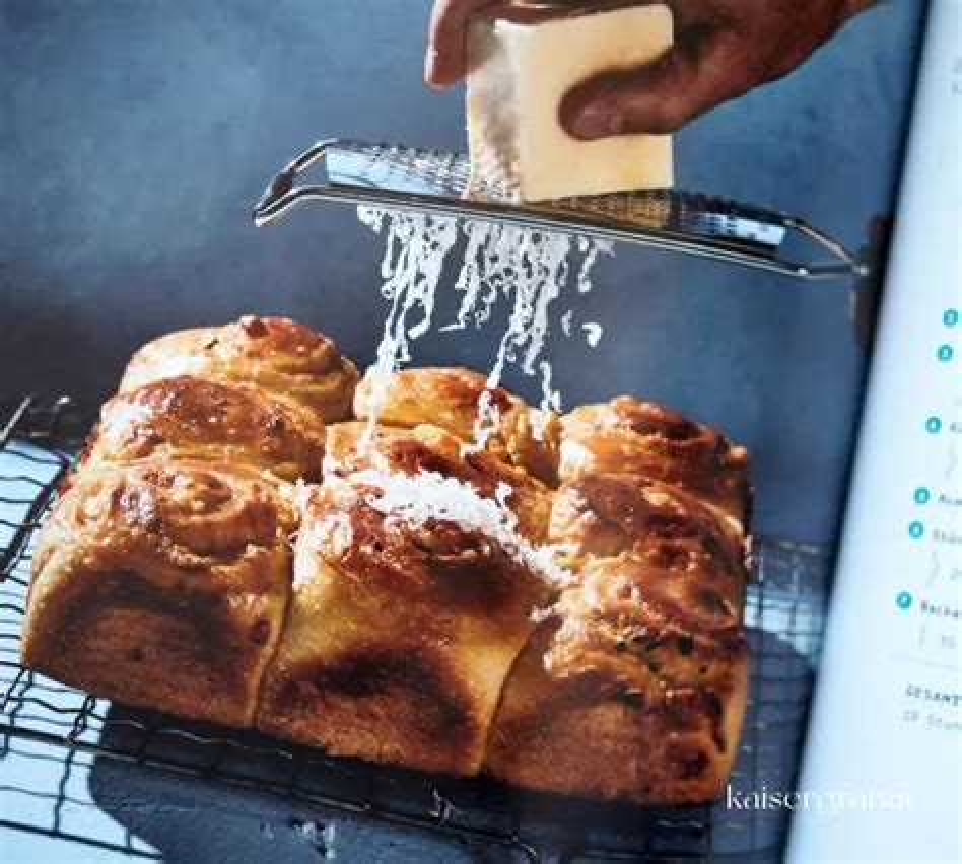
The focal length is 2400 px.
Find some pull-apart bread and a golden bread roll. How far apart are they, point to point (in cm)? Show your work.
Pull-apart bread: at (406, 566), depth ≈ 74.7 cm
Golden bread roll: at (396, 635), depth ≈ 75.1 cm
Offset in the image plane ≈ 2.2 cm
Depth offset = 75.1 − 74.7 = 0.4 cm
Total distance = √(offset in the image plane² + depth offset²) = √(2.2² + 0.4²) = 2.2 cm
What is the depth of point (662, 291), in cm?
77.3
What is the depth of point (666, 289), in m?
0.77
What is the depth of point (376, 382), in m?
0.78
